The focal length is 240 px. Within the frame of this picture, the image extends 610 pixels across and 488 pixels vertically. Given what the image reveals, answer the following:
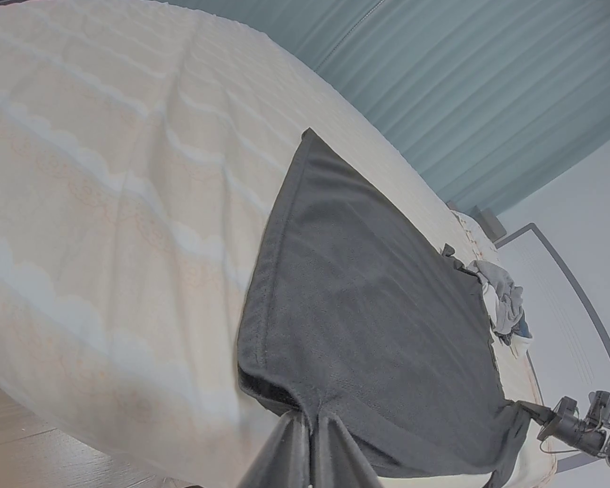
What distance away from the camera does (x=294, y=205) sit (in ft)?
0.75

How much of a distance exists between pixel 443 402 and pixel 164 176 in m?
0.33

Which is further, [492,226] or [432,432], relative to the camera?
[492,226]

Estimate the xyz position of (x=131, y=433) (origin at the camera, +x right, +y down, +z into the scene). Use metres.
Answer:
(-0.081, 0.082, 0.076)

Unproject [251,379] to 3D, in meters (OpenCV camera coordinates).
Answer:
(-0.027, 0.066, 0.107)

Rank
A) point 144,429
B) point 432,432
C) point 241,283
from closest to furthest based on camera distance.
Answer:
1. point 144,429
2. point 241,283
3. point 432,432

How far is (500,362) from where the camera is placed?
0.51 m

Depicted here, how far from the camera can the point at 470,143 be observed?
1.48 m

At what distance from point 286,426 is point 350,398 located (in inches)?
3.60

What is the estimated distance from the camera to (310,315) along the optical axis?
0.523 feet

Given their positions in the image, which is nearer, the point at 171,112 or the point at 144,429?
the point at 144,429

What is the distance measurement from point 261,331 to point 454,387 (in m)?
0.27

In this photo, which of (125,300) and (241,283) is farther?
(241,283)

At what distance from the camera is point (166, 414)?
84mm

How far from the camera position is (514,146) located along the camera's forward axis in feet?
4.61

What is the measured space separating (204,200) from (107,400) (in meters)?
0.13

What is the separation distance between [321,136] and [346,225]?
0.24 m

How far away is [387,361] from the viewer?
0.602 ft

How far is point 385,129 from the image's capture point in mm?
1535

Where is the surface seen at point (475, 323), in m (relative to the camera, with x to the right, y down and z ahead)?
(0.361, 0.156, 0.431)

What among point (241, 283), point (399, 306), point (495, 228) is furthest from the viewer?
point (495, 228)

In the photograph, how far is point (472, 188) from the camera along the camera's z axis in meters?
1.67

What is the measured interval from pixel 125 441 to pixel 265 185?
0.702ft
